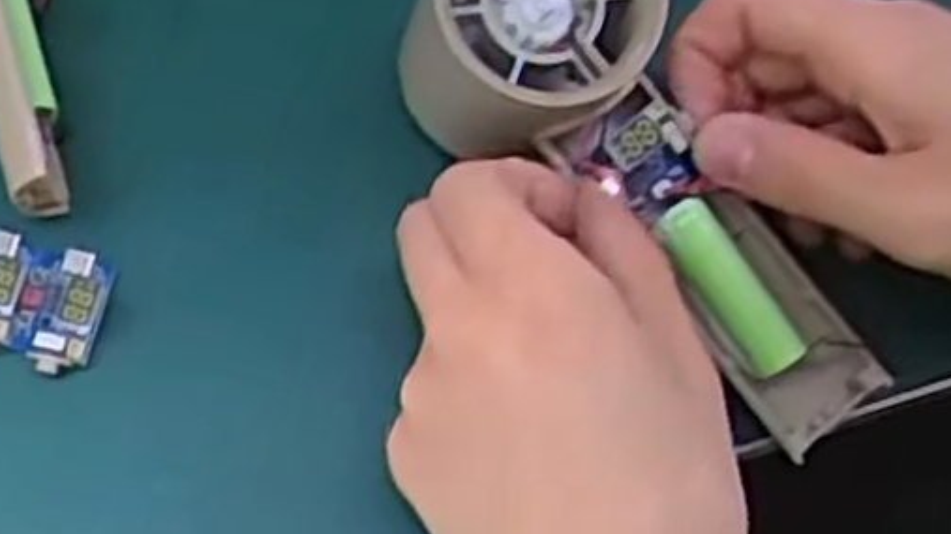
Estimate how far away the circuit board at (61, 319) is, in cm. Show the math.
Opposite edges: (81, 248), (43, 375)
Real span ≈ 3.5 cm
Apparent span = √((81 − 43)² + (375 − 248)²) = 133 px
Focal length ≈ 1420 px
Depth = focal length × real span / apparent span = 1420 × 3.5 / 133 = 37.4 cm
